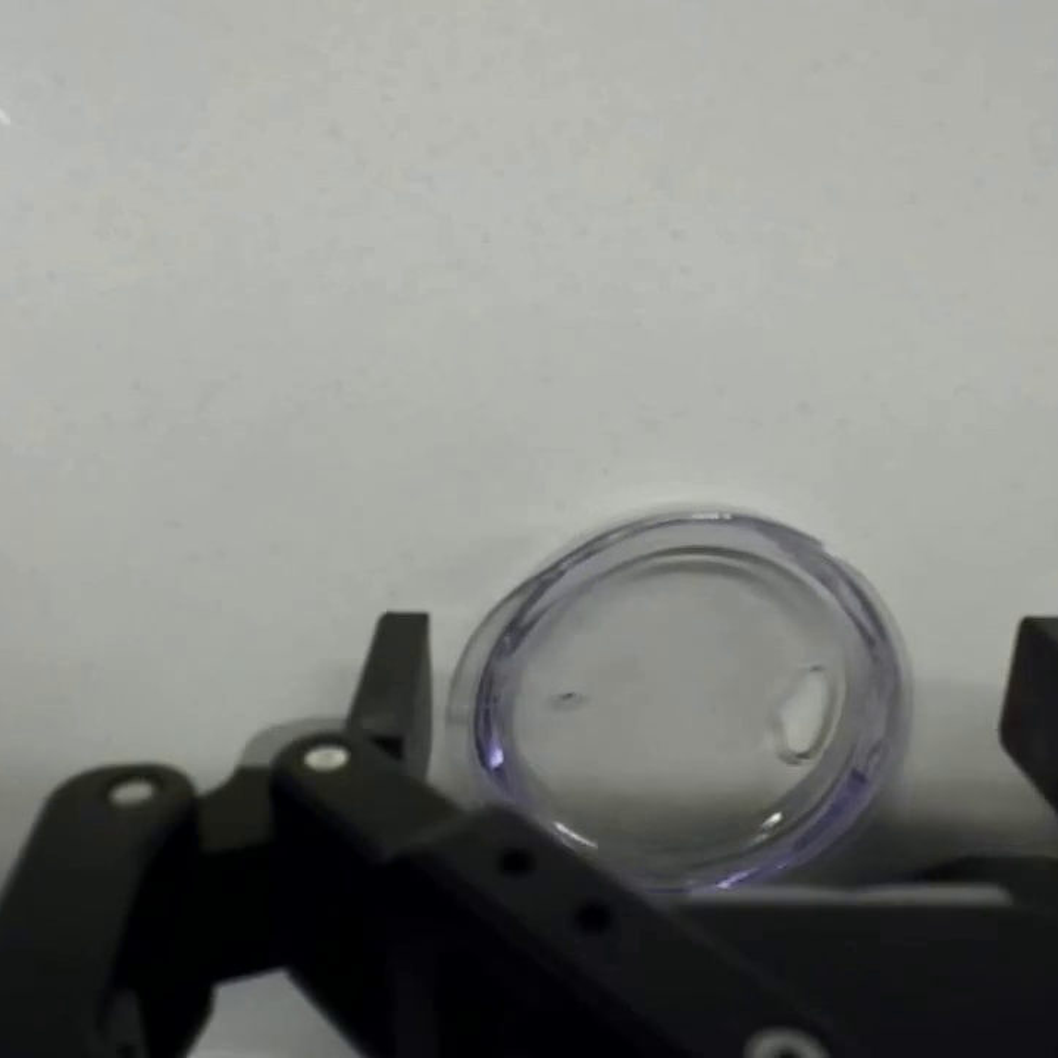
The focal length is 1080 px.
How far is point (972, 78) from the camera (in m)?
0.173
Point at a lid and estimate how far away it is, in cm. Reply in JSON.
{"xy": [684, 678], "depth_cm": 20.1}
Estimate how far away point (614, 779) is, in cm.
20.7
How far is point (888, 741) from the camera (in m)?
0.207
